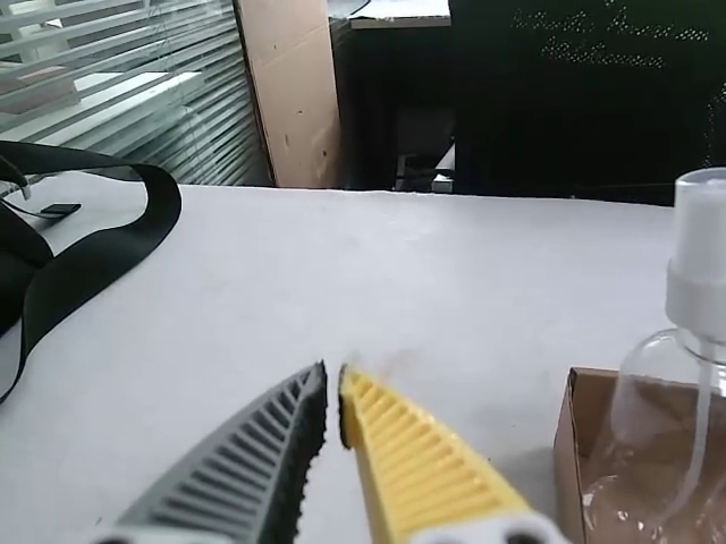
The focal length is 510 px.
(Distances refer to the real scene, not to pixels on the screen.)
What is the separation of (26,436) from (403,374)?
0.17 m

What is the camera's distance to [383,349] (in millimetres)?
261

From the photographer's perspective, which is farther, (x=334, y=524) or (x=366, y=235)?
(x=366, y=235)

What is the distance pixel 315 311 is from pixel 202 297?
0.07 m

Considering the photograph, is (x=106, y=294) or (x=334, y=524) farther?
(x=106, y=294)

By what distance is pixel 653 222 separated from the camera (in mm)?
338

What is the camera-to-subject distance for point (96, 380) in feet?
0.82

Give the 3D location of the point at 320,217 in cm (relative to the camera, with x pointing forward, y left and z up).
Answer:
(34.5, 2.3, 3.3)

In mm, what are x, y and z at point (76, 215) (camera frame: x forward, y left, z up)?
(383, 207, 38)

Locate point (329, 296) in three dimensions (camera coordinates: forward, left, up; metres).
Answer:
(0.288, 0.014, -0.017)

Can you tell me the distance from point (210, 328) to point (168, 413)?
2.00 inches

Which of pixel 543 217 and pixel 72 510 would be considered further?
pixel 543 217

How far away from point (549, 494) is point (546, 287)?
0.398 ft

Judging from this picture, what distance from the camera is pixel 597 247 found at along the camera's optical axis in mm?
319

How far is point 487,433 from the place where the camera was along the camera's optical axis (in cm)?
22.4

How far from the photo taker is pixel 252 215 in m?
0.35

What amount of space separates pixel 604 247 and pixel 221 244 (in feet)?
0.78

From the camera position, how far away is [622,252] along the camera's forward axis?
1.033 ft

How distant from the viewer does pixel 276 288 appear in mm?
294

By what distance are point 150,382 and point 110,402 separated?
0.74 inches

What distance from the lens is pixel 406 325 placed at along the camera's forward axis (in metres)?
0.27
